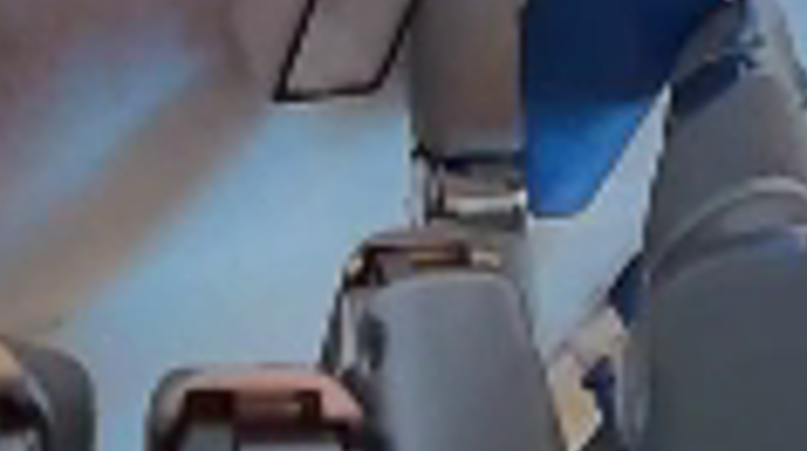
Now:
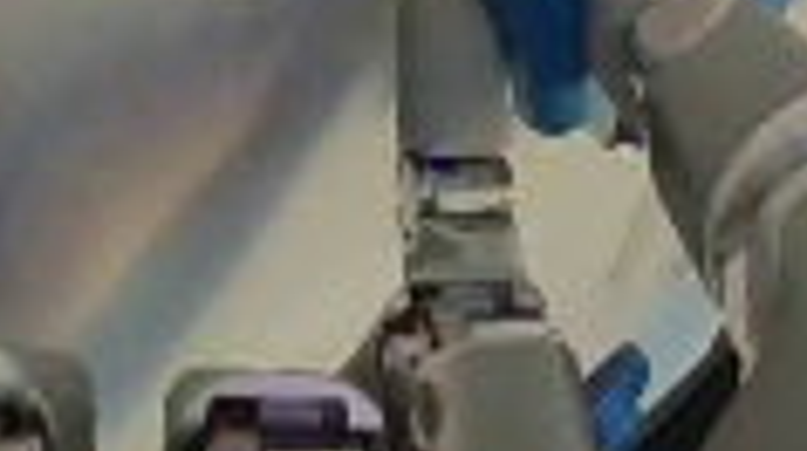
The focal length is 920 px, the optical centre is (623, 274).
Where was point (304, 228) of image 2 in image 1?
[78, 163]
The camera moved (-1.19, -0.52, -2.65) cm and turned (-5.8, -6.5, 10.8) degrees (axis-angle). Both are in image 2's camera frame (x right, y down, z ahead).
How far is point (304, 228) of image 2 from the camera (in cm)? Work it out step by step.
Same point in image 1: (78, 163)
Lens distortion: too large to triangulate
Depth ≈ 15.0 cm
